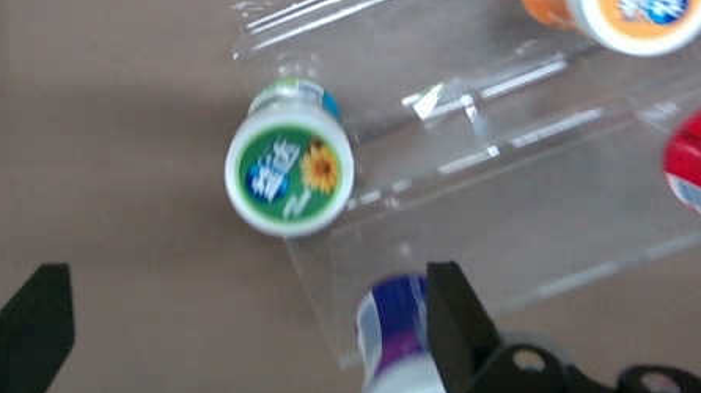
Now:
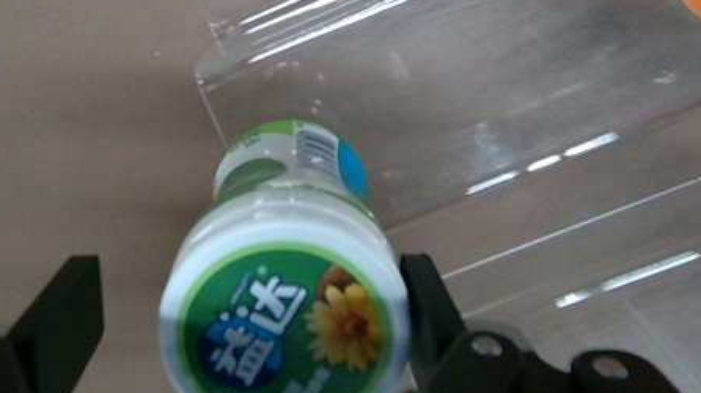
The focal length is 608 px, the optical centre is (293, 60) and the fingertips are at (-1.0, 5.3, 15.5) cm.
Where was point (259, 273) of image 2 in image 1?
[277, 138]
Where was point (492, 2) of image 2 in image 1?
[418, 8]
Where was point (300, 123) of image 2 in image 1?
[301, 80]
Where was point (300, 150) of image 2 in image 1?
[300, 91]
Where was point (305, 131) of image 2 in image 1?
[304, 84]
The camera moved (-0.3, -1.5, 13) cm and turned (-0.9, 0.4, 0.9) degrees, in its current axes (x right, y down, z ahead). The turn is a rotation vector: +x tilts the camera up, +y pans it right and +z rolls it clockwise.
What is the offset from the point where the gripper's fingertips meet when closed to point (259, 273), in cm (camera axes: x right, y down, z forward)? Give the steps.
In image 1: (277, 138)
Lens distortion: small
Corrected for the turn = (277, 138) rotated by (0.9, -0.4, -0.9) degrees = (274, 129)
Disparity in y = 129 − 273 = -144 px
Pixels from centre = 129 − 60 = 69 px
Depth = (focal length × move down − pixels from centre × move ahead) ÷ disparity = (608 × (-1.5) − 69 × 13) ÷ (-144) = (-912 − 897) ÷ (-144) = -1809 ÷ (-144) = 12.6 cm
Right of the camera = (x − centre x) × depth ÷ focal length = (259 − 293) × 12.6 ÷ 608 = -0.7 cm
Down from the camera = (y − centre y) × depth ÷ focal length = (273 − 60) × 12.6 ÷ 608 = 4.4 cm
From the fingertips = (right, down, depth) − fingertips = (-0.7, 4.4, 12.6) − (-1.0, 5.3, 15.5) = (0.3, -0.9, -2.9) cm
Would the fingertips close on that exact spot? maybe
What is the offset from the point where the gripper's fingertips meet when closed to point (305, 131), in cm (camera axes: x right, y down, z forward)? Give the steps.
In image 1: (304, 84)
Lens distortion: small
Corrected for the turn = (304, 84) rotated by (0.9, -0.4, -0.9) degrees = (300, 74)
Disparity in y = 74 − 131 = -57 px
Pixels from centre = 74 − 60 = 14 px
Depth = (focal length × move down − pixels from centre × move ahead) ÷ disparity = (608 × (-1.5) − 14 × 13) ÷ (-57) = (-912 − 182) ÷ (-57) = -1094 ÷ (-57) = 19.2 cm
Right of the camera = (x − centre x) × depth ÷ focal length = (305 − 293) × 19.2 ÷ 608 = 0.4 cm
Down from the camera = (y − centre y) × depth ÷ focal length = (131 − 60) × 19.2 ÷ 608 = 2.2 cm
From the fingertips = (right, down, depth) − fingertips = (0.4, 2.2, 19.2) − (-1.0, 5.3, 15.5) = (1.4, -3.1, 3.7) cm
Would the fingertips close on that exact spot? no
